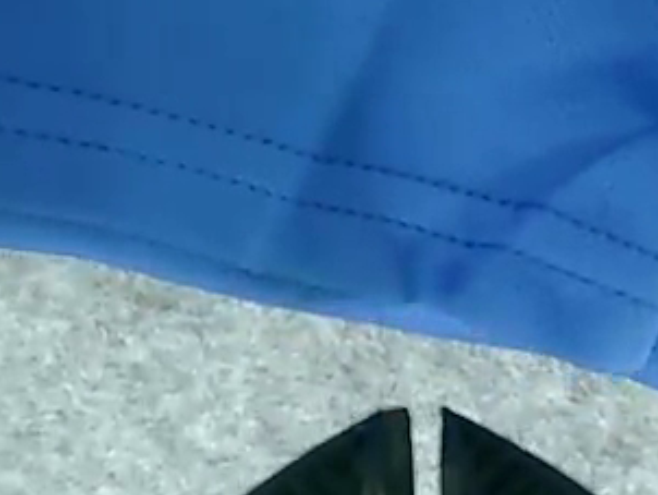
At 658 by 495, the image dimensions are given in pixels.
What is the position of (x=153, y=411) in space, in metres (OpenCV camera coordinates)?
(-0.028, 0.026, 0.162)

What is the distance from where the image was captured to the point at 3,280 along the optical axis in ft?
0.51

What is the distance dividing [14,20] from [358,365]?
7.0 cm

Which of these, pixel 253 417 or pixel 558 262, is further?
pixel 253 417

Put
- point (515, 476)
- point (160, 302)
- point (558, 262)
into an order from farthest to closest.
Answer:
point (160, 302) → point (558, 262) → point (515, 476)

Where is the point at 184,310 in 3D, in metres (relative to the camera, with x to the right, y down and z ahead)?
(-0.022, 0.010, 0.155)

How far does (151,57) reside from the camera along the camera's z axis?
0.13m

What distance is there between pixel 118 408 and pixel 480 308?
0.203ft

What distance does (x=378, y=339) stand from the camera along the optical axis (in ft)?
0.51

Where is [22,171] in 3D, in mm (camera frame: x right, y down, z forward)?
(-39, -10, 135)

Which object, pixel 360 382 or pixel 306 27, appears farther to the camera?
pixel 360 382

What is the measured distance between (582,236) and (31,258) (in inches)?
3.19

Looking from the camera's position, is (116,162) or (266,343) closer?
(116,162)

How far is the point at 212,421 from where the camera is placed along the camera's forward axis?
163 mm

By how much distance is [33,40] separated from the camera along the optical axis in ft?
0.43

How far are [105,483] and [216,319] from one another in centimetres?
3.6

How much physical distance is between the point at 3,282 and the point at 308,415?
0.05m

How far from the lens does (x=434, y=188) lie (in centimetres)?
13.5

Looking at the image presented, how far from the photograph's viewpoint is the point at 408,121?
0.13m

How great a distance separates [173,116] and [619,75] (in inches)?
2.34

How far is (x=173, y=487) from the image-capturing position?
0.17 m

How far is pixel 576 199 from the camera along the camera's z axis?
0.426 ft

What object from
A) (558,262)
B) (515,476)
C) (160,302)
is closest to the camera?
(515,476)
